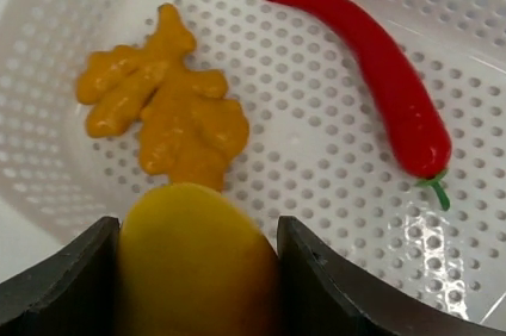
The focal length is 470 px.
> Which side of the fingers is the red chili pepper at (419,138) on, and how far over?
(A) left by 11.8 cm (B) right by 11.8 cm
B
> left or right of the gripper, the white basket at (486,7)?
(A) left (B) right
B
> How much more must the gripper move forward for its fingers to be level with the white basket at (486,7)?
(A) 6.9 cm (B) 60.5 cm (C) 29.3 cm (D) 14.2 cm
D
